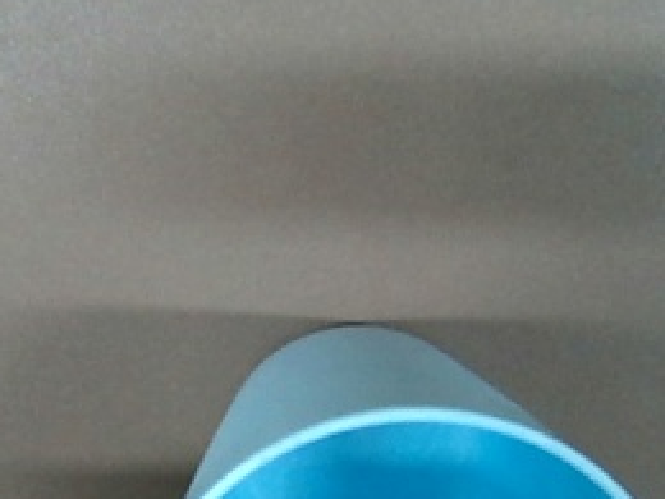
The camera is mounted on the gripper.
How far is the spot at pixel (83, 403) away from the spot at pixel (164, 85)? Answer in millimetres. Just the number.
Answer: 71
Give the depth of the spot at pixel (287, 367) relative to the camera. Answer in millimetres. Just the number.
Answer: 186
Please report the distance between the lens and the spot at pixel (663, 451). Answer in millimetres. Just the number.
Answer: 224
Tell me the distance from the viewpoint to the spot at pixel (425, 8). Answer in millimetres. Just the number.
Answer: 203
Depth of the spot at pixel (164, 85) from the viewer? Answer in millimetres. Just the number.
Answer: 201
Compute the norm of the vector from the spot at pixel (287, 367) to the spot at pixel (663, 451). Answer in millimetres. Just the number.
Answer: 92
distance from the spot at pixel (121, 431) to the spot at pixel (425, 8)? Answer in millimetres. Just the number.
Answer: 109
